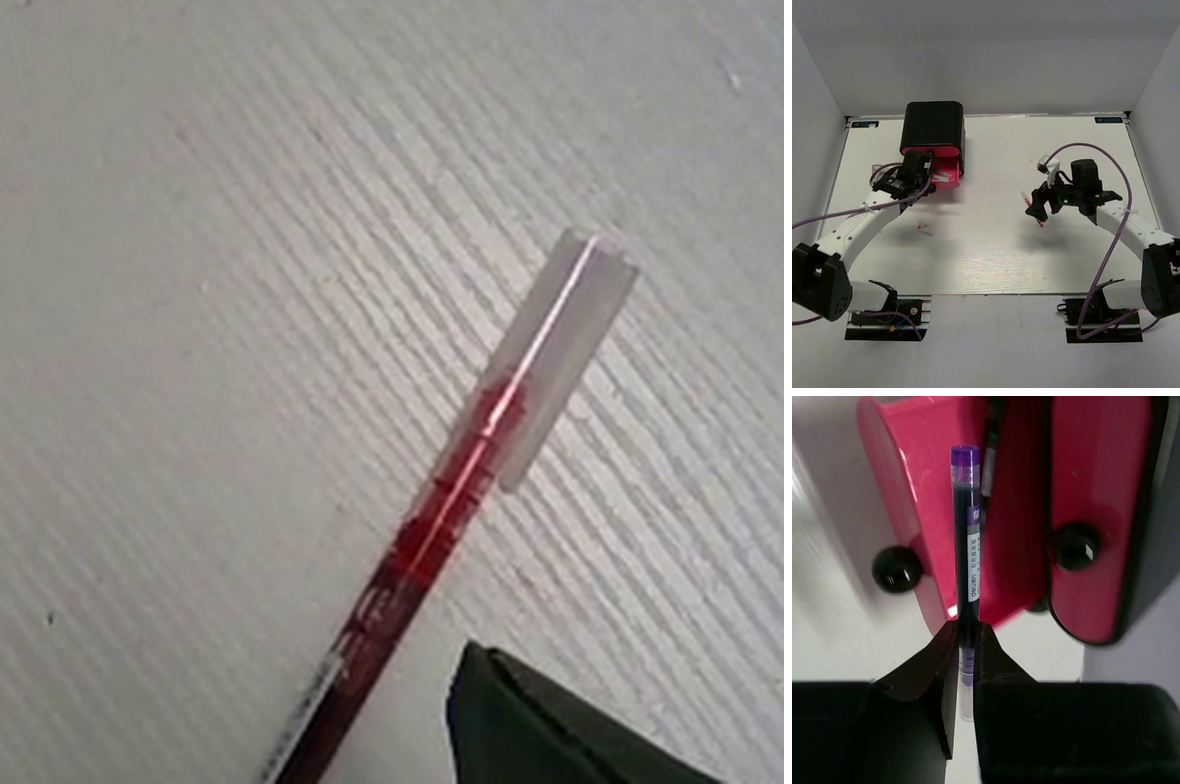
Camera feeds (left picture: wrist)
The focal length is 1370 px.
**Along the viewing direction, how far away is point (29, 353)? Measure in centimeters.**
around 24.8 centimeters

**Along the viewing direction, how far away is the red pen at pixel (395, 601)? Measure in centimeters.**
around 23.5 centimeters

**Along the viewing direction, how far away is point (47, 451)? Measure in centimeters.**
around 24.4 centimeters

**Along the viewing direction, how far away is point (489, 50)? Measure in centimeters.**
around 25.9 centimeters

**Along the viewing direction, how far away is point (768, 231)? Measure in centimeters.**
around 25.3 centimeters

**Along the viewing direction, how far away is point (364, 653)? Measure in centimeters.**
around 23.5 centimeters

